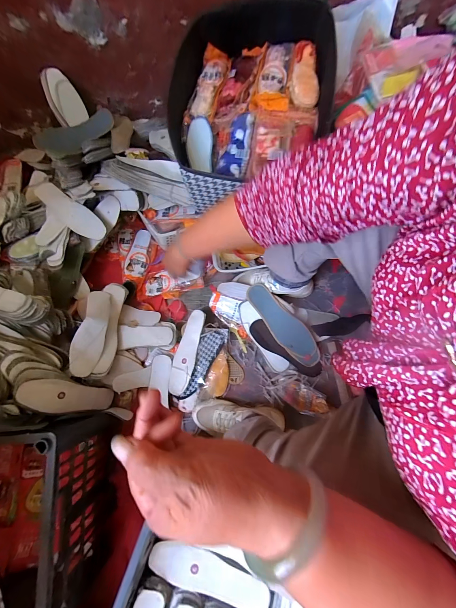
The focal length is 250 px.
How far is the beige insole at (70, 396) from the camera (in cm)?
58.0
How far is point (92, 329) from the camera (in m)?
0.617
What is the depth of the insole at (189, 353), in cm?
70.0
